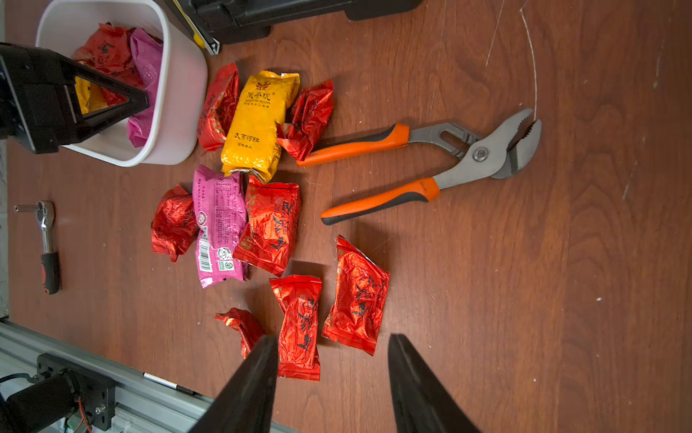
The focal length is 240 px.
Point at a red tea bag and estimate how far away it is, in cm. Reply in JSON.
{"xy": [354, 319], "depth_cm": 22.9}
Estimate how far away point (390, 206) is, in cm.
21.7
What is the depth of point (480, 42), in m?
0.20
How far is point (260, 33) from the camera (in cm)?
26.1
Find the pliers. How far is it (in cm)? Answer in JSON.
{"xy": [496, 157], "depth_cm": 18.9}
